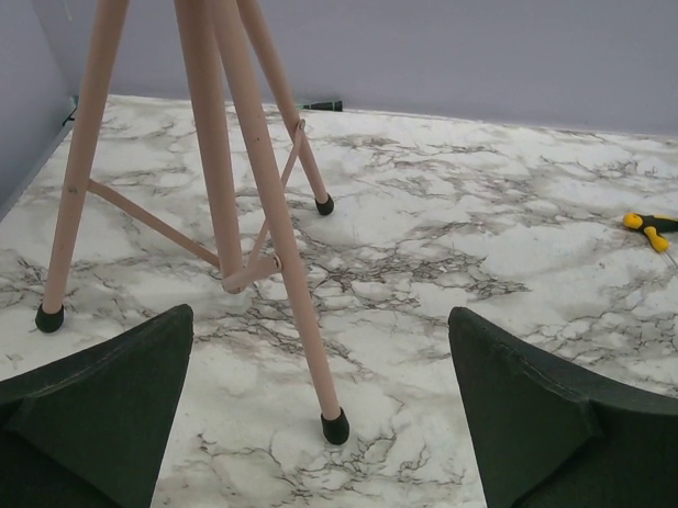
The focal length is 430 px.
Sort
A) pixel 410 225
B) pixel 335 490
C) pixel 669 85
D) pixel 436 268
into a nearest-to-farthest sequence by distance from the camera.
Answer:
1. pixel 335 490
2. pixel 436 268
3. pixel 410 225
4. pixel 669 85

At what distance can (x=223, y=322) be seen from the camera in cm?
38.4

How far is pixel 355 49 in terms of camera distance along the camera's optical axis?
1.998 ft

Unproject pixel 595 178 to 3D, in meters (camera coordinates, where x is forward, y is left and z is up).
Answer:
(0.591, -0.354, 0.105)

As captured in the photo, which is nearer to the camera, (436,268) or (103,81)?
(103,81)

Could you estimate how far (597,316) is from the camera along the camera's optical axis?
425 millimetres

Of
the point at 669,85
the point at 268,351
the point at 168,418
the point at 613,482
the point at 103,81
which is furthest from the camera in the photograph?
the point at 669,85

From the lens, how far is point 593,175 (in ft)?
1.951

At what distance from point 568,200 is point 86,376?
587mm

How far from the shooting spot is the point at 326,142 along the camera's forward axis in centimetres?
59.1

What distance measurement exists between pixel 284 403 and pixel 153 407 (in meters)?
0.235

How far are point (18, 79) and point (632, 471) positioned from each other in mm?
686

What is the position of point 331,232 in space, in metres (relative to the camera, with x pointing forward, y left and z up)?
(0.473, 0.008, 0.024)

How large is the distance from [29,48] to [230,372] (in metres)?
0.514

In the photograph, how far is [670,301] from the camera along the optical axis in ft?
1.466

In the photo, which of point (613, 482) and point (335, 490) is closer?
point (613, 482)

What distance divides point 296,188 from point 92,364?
0.439 m

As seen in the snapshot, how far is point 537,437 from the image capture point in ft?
0.274

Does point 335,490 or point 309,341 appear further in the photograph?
point 335,490

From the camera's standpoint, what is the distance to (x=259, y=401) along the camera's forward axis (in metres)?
0.337

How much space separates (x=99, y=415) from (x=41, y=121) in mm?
627

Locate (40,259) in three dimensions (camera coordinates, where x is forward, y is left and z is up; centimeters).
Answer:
(41.3, 28.9, -0.5)

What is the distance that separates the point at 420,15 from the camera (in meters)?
0.578
